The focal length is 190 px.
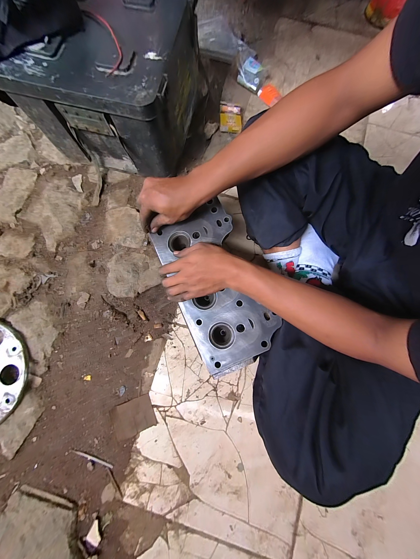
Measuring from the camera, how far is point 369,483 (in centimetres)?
24.0

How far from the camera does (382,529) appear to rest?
399 mm

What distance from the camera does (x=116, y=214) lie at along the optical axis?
0.55 m

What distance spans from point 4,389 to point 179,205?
586 mm

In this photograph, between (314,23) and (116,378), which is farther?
(314,23)

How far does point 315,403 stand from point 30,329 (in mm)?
639

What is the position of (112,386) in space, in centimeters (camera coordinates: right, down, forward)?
(-24.1, 26.7, 46.4)

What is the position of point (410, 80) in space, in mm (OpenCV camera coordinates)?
(219, -217, 203)

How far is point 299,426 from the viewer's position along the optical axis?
0.829ft

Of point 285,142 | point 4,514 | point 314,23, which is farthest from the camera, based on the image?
point 314,23

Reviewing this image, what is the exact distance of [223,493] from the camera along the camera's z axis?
1.378 feet

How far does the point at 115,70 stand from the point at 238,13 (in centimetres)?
77.6

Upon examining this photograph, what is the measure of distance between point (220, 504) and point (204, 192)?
66.0cm

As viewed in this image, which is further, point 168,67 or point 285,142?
point 168,67

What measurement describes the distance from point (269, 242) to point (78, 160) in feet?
2.07

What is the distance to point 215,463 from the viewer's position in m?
0.43

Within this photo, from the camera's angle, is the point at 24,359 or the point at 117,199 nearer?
the point at 24,359

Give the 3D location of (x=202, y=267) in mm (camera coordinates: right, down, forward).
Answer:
(-14, -22, 341)

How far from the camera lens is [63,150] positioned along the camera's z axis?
0.55 m

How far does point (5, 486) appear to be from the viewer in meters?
0.41

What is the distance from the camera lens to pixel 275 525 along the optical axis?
0.41 metres

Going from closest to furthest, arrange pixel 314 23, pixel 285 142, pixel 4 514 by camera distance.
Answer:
pixel 285 142, pixel 4 514, pixel 314 23

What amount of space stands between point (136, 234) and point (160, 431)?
0.50 m
